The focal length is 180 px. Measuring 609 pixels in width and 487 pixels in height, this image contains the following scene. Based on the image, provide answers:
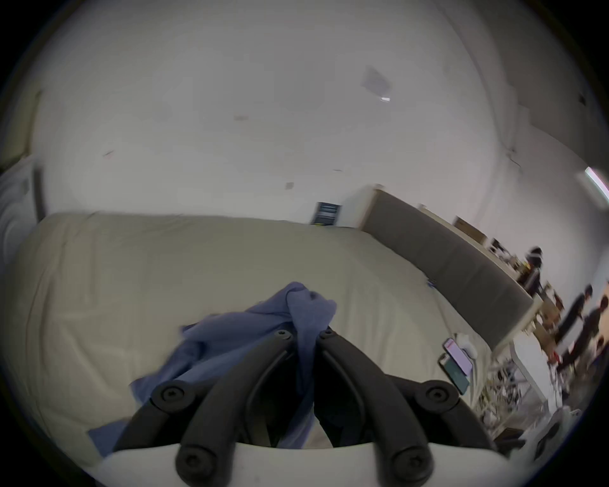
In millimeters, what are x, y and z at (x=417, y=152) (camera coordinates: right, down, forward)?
(921, -746, 1158)

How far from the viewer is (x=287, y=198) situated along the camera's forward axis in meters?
0.983

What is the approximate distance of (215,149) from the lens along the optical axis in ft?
2.236

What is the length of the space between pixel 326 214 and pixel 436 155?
4.093ft

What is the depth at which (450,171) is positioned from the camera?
1.441 m

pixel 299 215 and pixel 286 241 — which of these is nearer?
pixel 286 241

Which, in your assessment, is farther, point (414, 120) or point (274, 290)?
point (414, 120)

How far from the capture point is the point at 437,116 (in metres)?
1.009

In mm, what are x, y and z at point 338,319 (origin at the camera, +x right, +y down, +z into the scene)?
(94, 209, 467)

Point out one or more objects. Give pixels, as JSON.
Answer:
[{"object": "blue short-sleeved shirt", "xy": [309, 315]}]

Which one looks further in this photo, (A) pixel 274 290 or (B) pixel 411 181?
(B) pixel 411 181

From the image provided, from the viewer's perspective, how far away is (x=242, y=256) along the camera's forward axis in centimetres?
58.7

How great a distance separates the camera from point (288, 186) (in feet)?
3.093

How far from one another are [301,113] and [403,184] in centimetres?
100.6

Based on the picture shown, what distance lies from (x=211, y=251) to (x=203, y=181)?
1.327 ft

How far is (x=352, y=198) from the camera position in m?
1.175

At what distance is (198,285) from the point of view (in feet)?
1.349

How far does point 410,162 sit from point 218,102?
1.366 metres
